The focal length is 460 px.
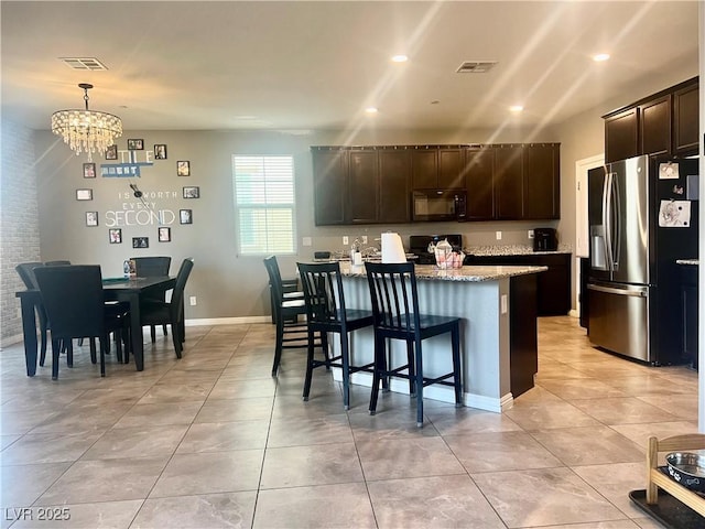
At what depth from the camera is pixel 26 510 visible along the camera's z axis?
202 centimetres

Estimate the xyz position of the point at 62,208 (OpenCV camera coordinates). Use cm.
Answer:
(-394, -75, 625)

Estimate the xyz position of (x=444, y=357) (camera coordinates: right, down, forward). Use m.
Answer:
(0.66, 0.66, 3.29)

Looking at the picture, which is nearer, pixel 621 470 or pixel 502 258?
pixel 621 470

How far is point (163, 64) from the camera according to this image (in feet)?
12.9

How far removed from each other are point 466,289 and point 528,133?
15.0 feet

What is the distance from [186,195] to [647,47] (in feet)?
17.9

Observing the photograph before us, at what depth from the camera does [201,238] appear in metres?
6.45

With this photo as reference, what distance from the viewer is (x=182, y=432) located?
2811 mm

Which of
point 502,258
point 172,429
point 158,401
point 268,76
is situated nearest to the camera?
point 172,429

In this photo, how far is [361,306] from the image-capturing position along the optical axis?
378 cm

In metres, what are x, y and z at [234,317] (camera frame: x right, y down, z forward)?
(-1.69, 0.76, 6.56)

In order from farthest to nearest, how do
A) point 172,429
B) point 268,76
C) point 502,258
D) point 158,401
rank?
point 502,258 → point 268,76 → point 158,401 → point 172,429

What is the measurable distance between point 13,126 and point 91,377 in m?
3.75

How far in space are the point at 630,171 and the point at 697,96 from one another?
0.75m

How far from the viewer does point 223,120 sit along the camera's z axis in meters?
5.86

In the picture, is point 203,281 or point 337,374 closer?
point 337,374

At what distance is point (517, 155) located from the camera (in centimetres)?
656

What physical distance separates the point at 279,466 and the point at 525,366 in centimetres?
190

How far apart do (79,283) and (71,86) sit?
1973 millimetres

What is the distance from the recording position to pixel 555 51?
388cm

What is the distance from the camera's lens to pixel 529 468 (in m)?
2.25
